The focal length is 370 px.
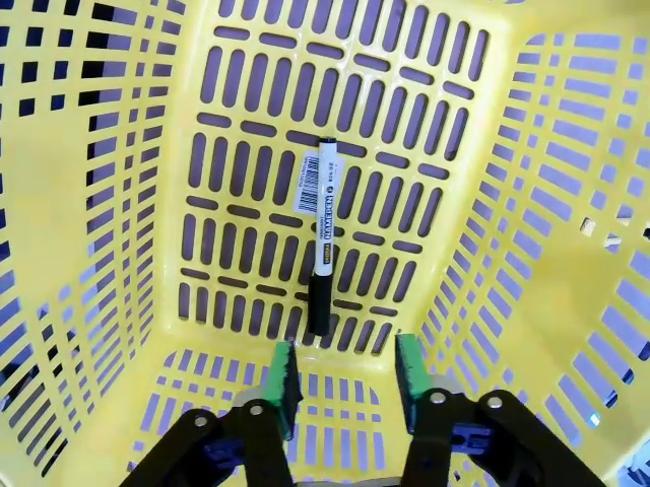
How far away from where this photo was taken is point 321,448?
0.218 meters

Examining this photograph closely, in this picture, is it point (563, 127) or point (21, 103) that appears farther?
point (563, 127)

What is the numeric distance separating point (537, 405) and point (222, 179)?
8.38 inches

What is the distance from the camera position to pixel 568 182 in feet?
0.459

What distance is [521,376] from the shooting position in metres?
0.150

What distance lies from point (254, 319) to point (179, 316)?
0.194ft

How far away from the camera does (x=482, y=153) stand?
0.209 metres

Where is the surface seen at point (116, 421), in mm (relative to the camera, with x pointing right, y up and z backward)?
(-130, -110, -186)

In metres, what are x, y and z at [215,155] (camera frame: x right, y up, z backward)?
(-0.066, 0.056, -0.215)

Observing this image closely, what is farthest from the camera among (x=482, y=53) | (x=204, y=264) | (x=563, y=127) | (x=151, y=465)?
(x=204, y=264)

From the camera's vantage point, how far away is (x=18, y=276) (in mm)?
102

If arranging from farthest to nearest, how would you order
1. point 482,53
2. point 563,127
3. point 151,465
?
point 482,53, point 563,127, point 151,465

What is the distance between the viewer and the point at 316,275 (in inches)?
9.35

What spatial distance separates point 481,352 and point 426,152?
0.403 feet

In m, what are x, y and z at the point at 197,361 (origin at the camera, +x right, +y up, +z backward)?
(-0.094, -0.086, -0.254)

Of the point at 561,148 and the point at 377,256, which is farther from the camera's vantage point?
the point at 377,256

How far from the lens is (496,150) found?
7.83 inches

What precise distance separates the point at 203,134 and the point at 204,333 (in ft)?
0.490

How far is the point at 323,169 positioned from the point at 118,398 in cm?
19.5

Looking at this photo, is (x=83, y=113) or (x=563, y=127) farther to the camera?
(x=563, y=127)

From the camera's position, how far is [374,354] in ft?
0.929

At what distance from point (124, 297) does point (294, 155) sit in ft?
0.439

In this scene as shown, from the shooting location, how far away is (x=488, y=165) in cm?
20.4
